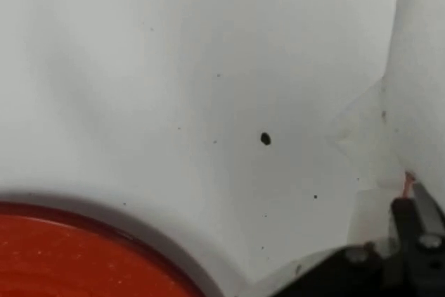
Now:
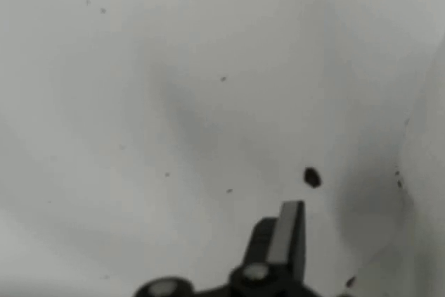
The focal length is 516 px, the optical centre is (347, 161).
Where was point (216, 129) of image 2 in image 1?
[210, 105]
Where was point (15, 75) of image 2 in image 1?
[95, 61]
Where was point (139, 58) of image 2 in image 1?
[169, 58]
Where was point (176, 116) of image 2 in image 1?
[188, 95]
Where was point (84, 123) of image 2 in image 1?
[133, 93]
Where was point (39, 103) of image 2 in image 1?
[107, 79]
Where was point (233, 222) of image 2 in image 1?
[216, 161]
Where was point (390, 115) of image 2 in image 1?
[315, 106]
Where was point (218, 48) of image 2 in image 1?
[217, 57]
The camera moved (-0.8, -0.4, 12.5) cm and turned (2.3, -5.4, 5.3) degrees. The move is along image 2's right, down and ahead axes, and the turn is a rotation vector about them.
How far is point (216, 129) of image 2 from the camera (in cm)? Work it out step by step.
In image 1: (210, 105)
Lens distortion: small
Corrected for the turn = (210, 105) rotated by (-2.3, 5.4, -5.3) degrees = (258, 137)
Shift in x = 258 − 216 = 42 px
Pixels from centre = 258 − 347 = -89 px
Depth = (focal length × move right − pixels from centre × move ahead) / shift = (516 × (-0.8) − (-89) × 12.5) / 42 = (-412.8 − (-1112.5)) / 42 = 699.7 / 42 = 16.7 cm
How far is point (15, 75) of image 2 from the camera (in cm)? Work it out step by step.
In image 1: (95, 61)
Lens distortion: small
Corrected for the turn = (95, 61) rotated by (-2.3, 5.4, -5.3) degrees = (147, 106)
Shift in x = 147 − 15 = 132 px
Pixels from centre = 147 − 347 = -200 px
Depth = (focal length × move right − pixels from centre × move ahead) / shift = (516 × (-0.8) − (-200) × 12.5) / 132 = (-412.8 − (-2500)) / 132 = 2087.2 / 132 = 15.8 cm
